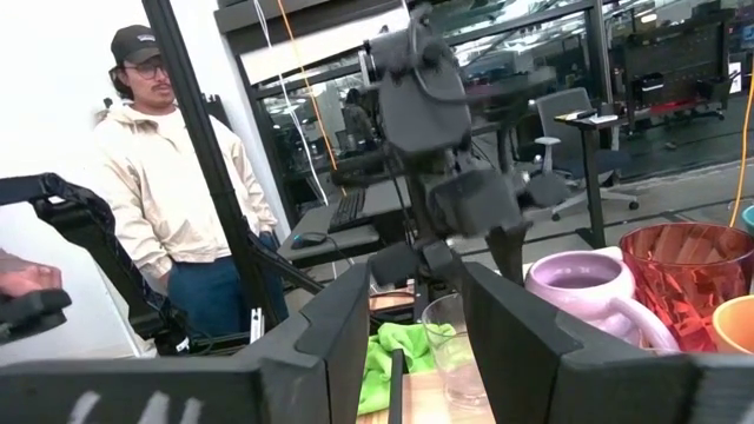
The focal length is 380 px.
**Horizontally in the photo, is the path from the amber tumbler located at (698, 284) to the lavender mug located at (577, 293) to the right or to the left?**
Left

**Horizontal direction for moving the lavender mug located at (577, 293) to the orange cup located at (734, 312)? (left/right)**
Right

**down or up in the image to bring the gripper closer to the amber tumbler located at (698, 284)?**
Down

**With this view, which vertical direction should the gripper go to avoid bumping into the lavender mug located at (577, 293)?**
Up

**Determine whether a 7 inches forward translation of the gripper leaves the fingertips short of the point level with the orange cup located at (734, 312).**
No

